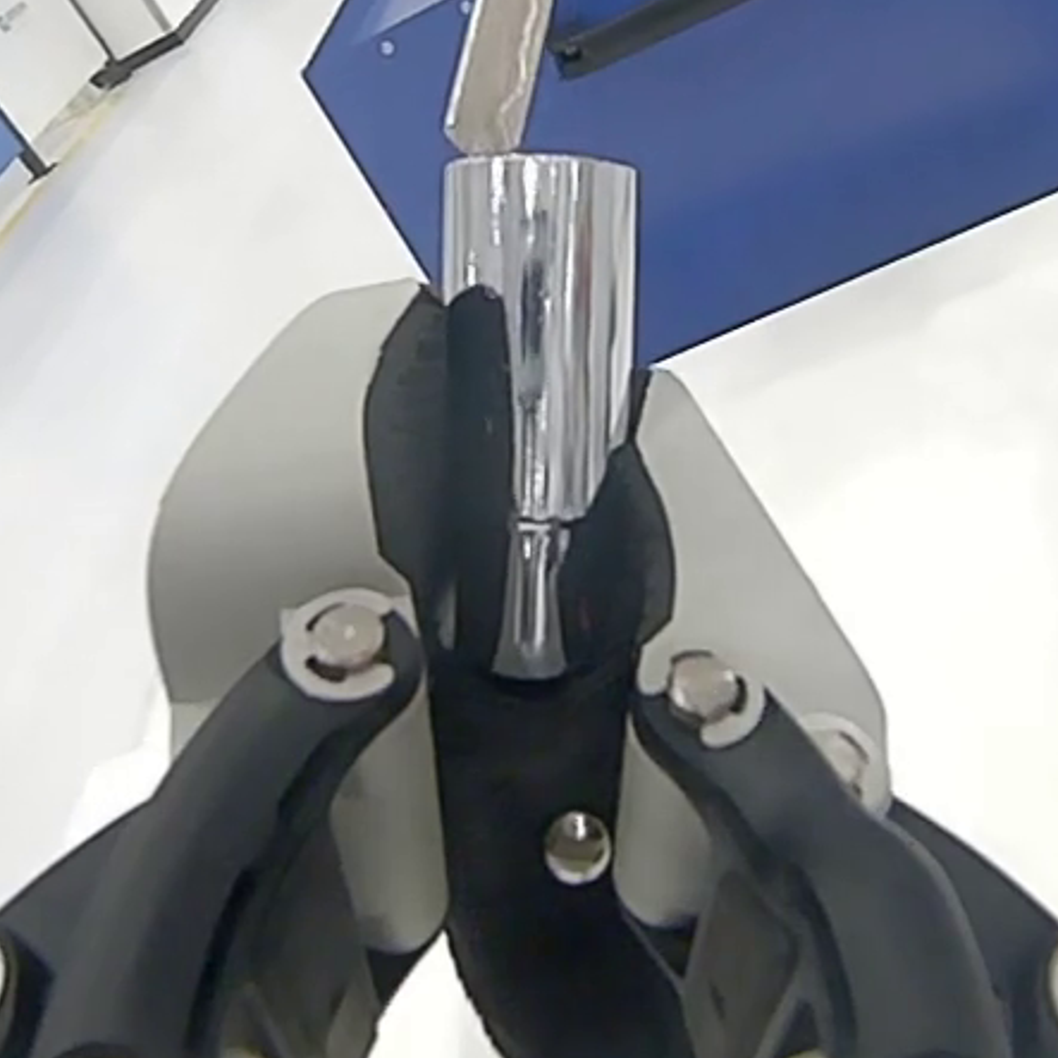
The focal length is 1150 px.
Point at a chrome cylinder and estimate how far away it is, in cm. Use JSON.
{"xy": [533, 228], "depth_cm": 10.6}
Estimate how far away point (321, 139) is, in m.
3.692
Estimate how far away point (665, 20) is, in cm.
59.3
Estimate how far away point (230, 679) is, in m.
0.087
